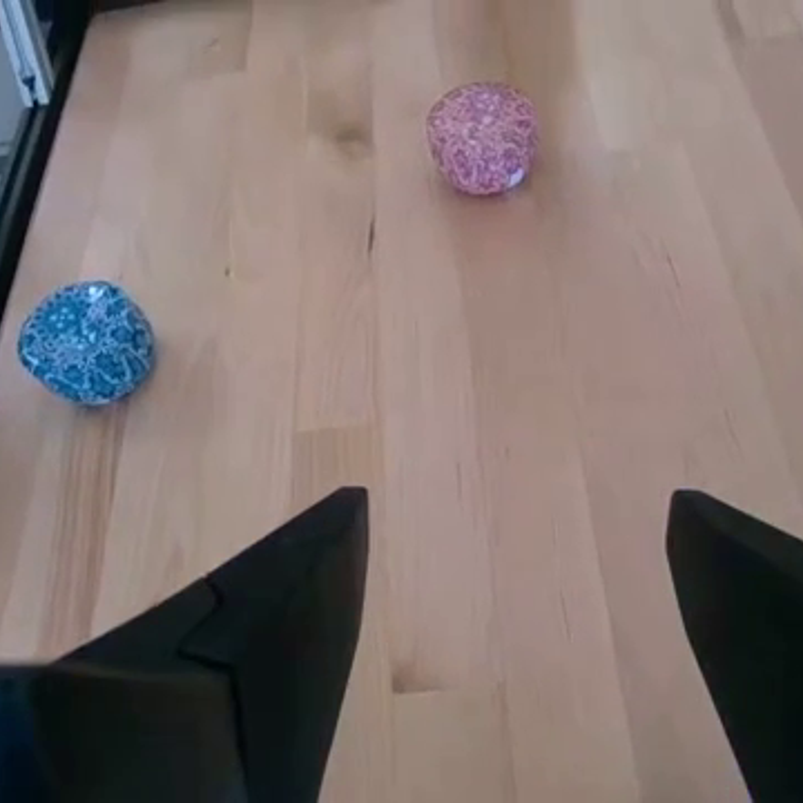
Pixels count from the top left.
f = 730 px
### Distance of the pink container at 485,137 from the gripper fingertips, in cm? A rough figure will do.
roughly 34 cm

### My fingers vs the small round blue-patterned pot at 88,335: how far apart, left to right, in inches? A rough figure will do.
Best guess: 8 in to the left.

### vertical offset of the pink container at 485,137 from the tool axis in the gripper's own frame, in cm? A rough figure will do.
The gripper should go 5 cm up.

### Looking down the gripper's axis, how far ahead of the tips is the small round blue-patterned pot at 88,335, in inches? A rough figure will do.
Roughly 10 in.

